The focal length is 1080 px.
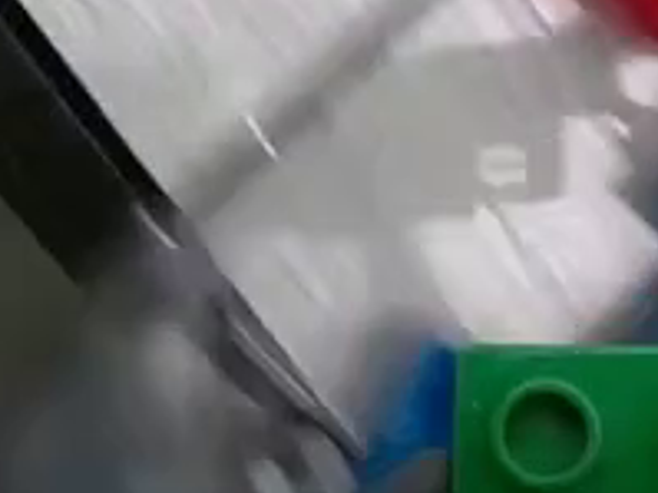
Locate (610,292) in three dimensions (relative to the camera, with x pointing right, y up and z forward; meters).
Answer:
(0.059, -0.010, 0.218)

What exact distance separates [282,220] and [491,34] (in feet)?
0.175

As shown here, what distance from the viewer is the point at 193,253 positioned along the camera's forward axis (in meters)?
0.214

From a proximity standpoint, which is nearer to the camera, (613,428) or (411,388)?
(613,428)

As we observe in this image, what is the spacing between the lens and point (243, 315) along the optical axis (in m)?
0.217

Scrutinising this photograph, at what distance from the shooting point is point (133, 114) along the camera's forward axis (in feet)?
0.685

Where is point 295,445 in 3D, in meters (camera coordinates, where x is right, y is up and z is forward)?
(-0.006, -0.041, 0.222)

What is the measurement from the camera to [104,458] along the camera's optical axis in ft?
0.733

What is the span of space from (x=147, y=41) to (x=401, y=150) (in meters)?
0.050

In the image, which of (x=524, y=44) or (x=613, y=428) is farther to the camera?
(x=524, y=44)

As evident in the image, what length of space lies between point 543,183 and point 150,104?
76 mm

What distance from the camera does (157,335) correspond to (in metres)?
0.217

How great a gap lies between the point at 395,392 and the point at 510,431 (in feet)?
0.427

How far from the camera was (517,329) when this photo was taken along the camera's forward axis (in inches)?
8.62

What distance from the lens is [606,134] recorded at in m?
0.211

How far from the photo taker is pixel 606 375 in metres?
0.089

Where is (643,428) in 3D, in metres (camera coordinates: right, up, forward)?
(0.027, -0.015, 0.088)

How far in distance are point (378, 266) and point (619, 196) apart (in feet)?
0.167

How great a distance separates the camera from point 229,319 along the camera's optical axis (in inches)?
8.54

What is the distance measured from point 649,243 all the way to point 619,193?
13 mm
